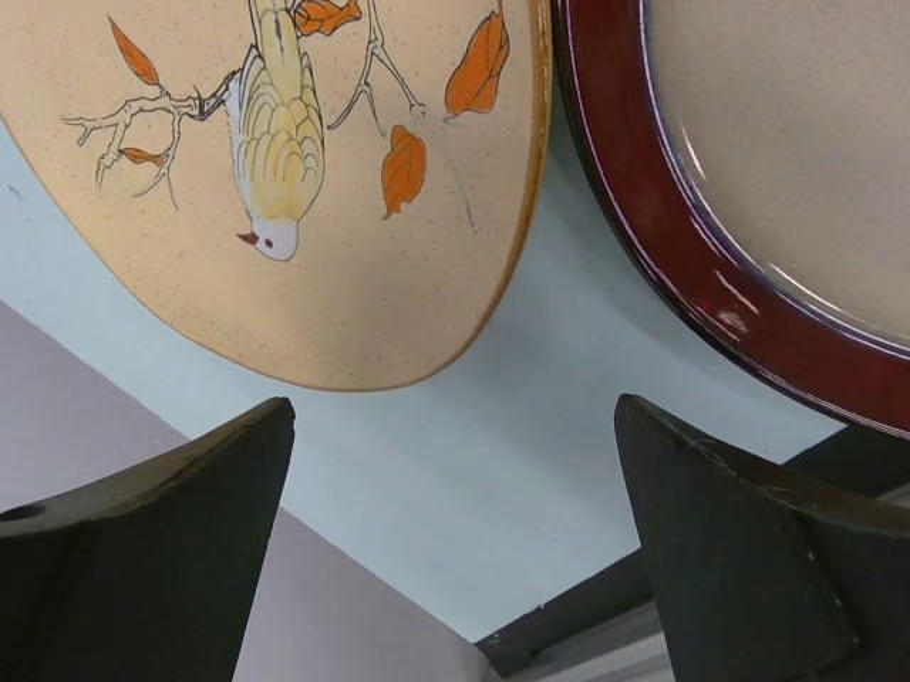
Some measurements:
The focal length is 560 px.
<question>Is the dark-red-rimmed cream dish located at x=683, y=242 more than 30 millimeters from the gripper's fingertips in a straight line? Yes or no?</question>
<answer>yes</answer>
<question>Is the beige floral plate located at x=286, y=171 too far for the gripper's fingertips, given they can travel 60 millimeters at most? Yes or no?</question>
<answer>yes</answer>
